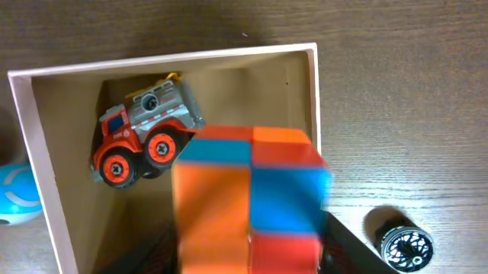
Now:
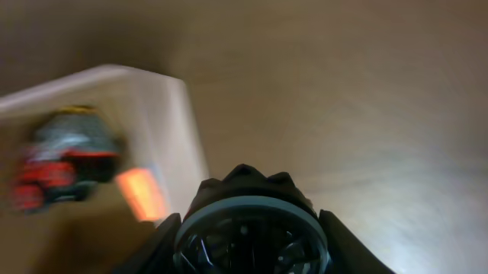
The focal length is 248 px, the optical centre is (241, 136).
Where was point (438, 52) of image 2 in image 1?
out of view
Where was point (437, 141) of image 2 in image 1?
out of view
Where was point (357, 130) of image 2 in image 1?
[450, 141]
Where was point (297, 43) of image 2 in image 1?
[415, 45]
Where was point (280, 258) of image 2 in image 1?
moved
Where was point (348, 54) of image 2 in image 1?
[462, 65]
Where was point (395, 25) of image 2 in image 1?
out of view
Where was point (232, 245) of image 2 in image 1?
moved
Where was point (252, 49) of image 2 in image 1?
[367, 42]
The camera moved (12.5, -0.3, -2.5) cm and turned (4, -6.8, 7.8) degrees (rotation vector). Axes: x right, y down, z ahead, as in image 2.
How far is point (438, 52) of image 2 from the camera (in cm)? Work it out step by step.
Same point in image 1: out of view, so can't triangulate
Depth ≈ 22.7 cm
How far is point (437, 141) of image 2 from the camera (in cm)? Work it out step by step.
Same point in image 1: out of view, so can't triangulate
Depth ≈ 23.7 cm
